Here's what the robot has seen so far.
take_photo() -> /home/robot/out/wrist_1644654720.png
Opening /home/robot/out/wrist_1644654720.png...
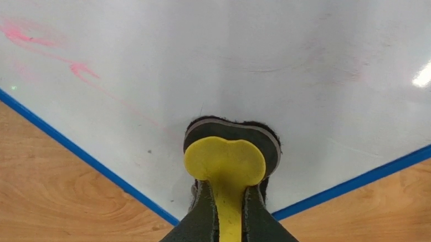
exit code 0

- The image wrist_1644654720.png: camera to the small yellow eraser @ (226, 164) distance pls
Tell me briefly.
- 13.0 centimetres or so.
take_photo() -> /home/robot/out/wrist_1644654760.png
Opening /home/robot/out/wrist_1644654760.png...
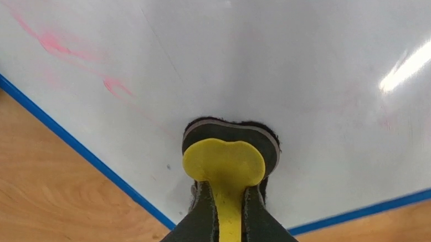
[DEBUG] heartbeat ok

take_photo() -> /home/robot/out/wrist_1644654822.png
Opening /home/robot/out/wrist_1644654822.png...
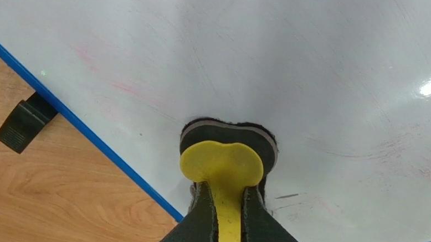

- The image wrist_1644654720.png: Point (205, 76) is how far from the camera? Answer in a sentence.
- It's 13.4 centimetres away.
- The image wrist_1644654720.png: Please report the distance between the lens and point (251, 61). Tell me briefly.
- 12.8 centimetres or so.
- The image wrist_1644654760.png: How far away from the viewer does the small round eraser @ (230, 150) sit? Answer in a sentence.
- I'd estimate 12.9 centimetres.
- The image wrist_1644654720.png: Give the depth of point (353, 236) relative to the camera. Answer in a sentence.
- Its depth is about 24.4 centimetres.
